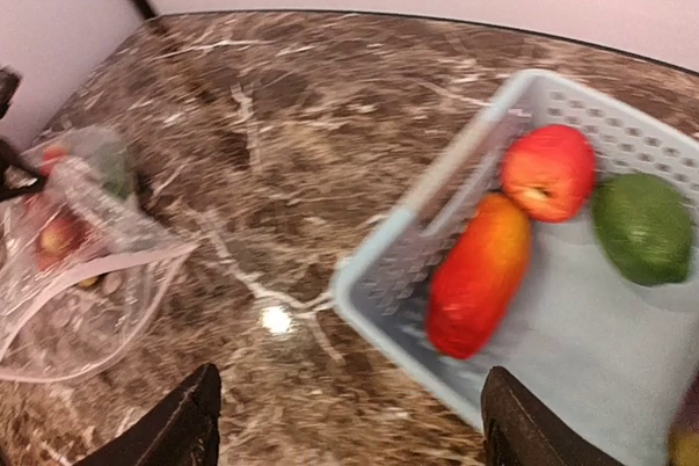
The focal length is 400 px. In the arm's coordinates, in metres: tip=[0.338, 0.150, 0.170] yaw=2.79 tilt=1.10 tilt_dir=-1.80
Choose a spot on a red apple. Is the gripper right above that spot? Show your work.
Red apple: at (550, 170)
Where the gripper would land: (413, 420)
Gap right in the picture ≈ 0.105 m
Gap up in the picture ≈ 0.130 m
Picture right, in the arm's axes = (cos(yaw), sin(yaw)) = (cos(2.79), sin(2.79)) = (-0.939, 0.344)
Picture up, in the arm's axes = (-sin(yaw), cos(yaw)) = (-0.344, -0.939)
Move = gap right × picture right + gap up × picture up = 0.105 × (-0.939, 0.344) + 0.130 × (-0.344, -0.939) = (-0.143, -0.086) m
Goal = tip + move = (0.338, 0.150) + (-0.143, -0.086) = (0.195, 0.064) m
Distance to move = √((-0.143)² + (-0.086)²) = 0.167 m
Lined up (within 0.02 m)? 0.167 ≥ 0.02, so no
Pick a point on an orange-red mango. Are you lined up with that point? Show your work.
Orange-red mango: at (478, 275)
Where the gripper would land: (413, 420)
Gap right in the picture ≈ 0.048 m
Gap up in the picture ≈ 0.076 m
Picture right, in the arm's axes = (cos(yaw), sin(yaw)) = (cos(2.79), sin(2.79)) = (-0.939, 0.344)
Picture up, in the arm's axes = (-sin(yaw), cos(yaw)) = (-0.344, -0.939)
Move = gap right × picture right + gap up × picture up = 0.048 × (-0.939, 0.344) + 0.076 × (-0.344, -0.939) = (-0.071, -0.055) m
Goal = tip + move = (0.338, 0.150) + (-0.071, -0.055) = (0.267, 0.095) m
Distance to move = √((-0.071)² + (-0.055)²) = 0.090 m
Lined up (within 0.02 m)? 0.090 ≥ 0.02, so no
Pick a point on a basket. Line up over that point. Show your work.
Basket: at (398, 268)
Where the gripper would land: (413, 420)
Gap right in the picture ≈ 0.003 m
Gap up in the picture ≈ 0.083 m
Picture right, in the arm's axes = (cos(yaw), sin(yaw)) = (cos(2.79), sin(2.79)) = (-0.939, 0.344)
Picture up, in the arm's axes = (-sin(yaw), cos(yaw)) = (-0.344, -0.939)
Move = gap right × picture right + gap up × picture up = 0.003 × (-0.939, 0.344) + 0.083 × (-0.344, -0.939) = (-0.031, -0.077) m
Goal = tip + move = (0.338, 0.150) + (-0.031, -0.077) = (0.307, 0.073) m
Distance to move = √((-0.031)² + (-0.077)²) = 0.083 m
Lined up already (within 0.02 m)? 0.083 ≥ 0.02, so no
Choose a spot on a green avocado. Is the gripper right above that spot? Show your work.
Green avocado: at (643, 225)
Where the gripper would land: (413, 420)
Gap right in the picture ≈ 0.155 m
Gap up in the picture ≈ 0.082 m
Picture right, in the arm's axes = (cos(yaw), sin(yaw)) = (cos(2.79), sin(2.79)) = (-0.939, 0.344)
Picture up, in the arm's axes = (-sin(yaw), cos(yaw)) = (-0.344, -0.939)
Move = gap right × picture right + gap up × picture up = 0.155 × (-0.939, 0.344) + 0.082 × (-0.344, -0.939) = (-0.174, -0.024) m
Goal = tip + move = (0.338, 0.150) + (-0.174, -0.024) = (0.164, 0.126) m
Distance to move = √((-0.174)² + (-0.024)²) = 0.176 m
Lined up (within 0.02 m)? 0.176 ≥ 0.02, so no
